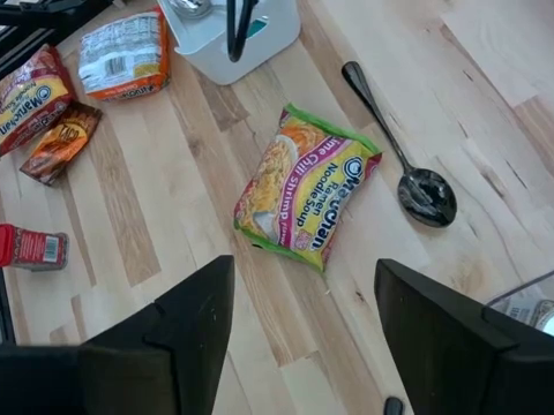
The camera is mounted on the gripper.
1. What distance separates pixel (172, 106) from the camera in cm?
Approximately 47.4cm.
2. Distance of the red tin at pixel (17, 247) from the lens in cm?
41.6cm.
3. Tell me which of pixel (20, 141) and the dark spoon at pixel (427, 197) sits nearer to the lens.
The closer one is the dark spoon at pixel (427, 197).
4. What is the distance between the table at pixel (479, 69) and the red tin at pixel (17, 247), measured point to point in cm?
I'd say 52.1cm.
5. Quick one: depth of pixel (34, 172) in cm?
Close to 48.5cm.
6. From the camera's point of view, which is nearer: the table at pixel (479, 69) or pixel (25, 61)?
Going with the table at pixel (479, 69).
7. Which sits in front relative to the camera, pixel (380, 57) or pixel (221, 22)?
Looks like pixel (380, 57).
8. If I'm looking through this camera, how far away is pixel (285, 288) in cm?
About 38.1cm from the camera.
